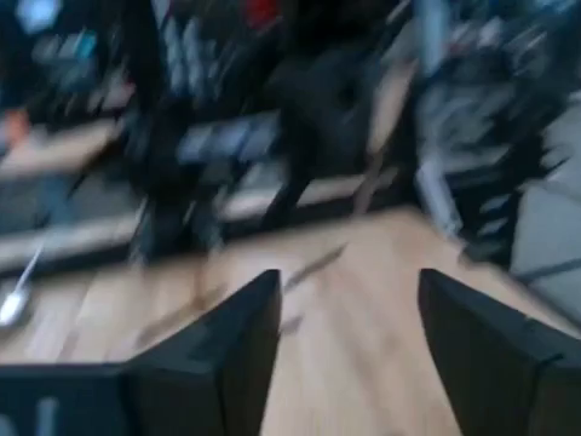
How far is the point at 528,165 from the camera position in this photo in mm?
639

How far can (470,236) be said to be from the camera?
0.645 metres

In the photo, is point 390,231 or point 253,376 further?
point 390,231

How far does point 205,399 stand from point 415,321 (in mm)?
360

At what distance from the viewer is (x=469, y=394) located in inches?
3.03

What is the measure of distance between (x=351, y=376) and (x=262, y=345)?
275 millimetres

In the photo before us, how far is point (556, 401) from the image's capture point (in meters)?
0.052

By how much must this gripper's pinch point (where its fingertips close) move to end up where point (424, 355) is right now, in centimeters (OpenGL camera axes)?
(10.0, -10.1, -22.8)

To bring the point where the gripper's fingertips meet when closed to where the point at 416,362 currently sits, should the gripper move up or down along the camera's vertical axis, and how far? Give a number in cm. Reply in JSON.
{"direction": "down", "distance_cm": 10.5}

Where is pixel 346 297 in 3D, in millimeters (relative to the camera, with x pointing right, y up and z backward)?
(63, -87, -430)

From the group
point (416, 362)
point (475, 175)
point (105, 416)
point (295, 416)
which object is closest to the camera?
point (105, 416)

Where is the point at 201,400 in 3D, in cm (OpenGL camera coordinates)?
(-1.2, -2.4, -5.2)

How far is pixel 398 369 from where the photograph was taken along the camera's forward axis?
0.326m

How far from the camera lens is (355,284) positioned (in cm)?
44.9

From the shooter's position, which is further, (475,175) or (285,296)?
(475,175)

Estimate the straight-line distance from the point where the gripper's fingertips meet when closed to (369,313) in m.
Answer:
0.309

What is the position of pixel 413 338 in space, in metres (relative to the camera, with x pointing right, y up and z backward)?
(0.115, -0.112, -0.357)

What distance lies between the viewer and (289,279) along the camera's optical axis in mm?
479

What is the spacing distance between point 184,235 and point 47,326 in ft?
0.632

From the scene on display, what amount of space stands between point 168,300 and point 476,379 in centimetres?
44.1

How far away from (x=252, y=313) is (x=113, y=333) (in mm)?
409

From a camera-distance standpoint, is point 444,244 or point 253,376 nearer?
point 253,376

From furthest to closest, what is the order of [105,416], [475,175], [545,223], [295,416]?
[545,223] > [475,175] > [295,416] > [105,416]

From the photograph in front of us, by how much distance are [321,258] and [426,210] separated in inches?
7.11

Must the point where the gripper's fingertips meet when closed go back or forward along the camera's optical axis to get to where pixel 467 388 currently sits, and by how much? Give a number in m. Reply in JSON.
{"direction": "back", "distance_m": 0.031}

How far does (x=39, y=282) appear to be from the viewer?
21.55 inches

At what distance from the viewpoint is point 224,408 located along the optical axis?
0.062 meters
